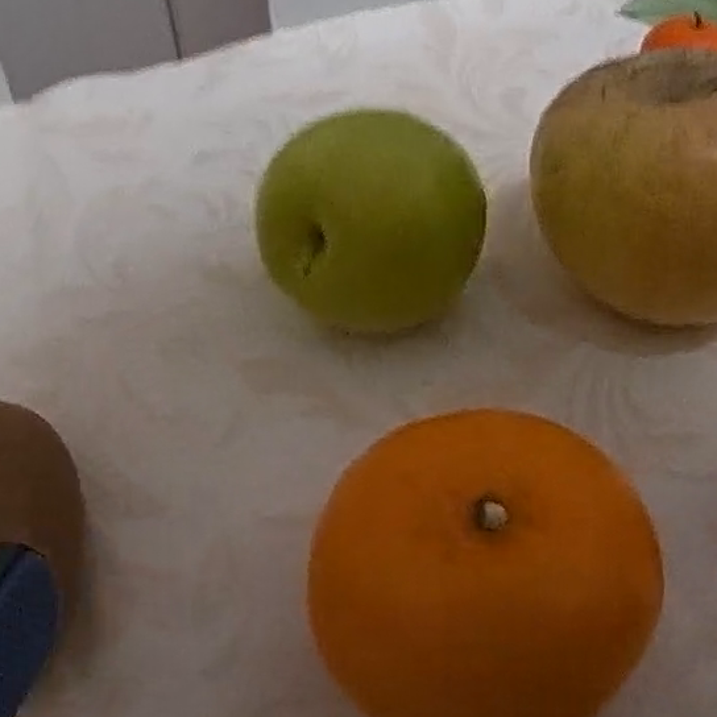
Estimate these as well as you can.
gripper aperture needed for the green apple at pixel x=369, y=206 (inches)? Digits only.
2.1
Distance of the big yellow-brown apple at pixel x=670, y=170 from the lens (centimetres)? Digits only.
16.0
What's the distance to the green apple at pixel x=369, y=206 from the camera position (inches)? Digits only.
6.7
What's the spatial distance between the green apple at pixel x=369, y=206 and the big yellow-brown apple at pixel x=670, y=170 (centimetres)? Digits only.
6.3
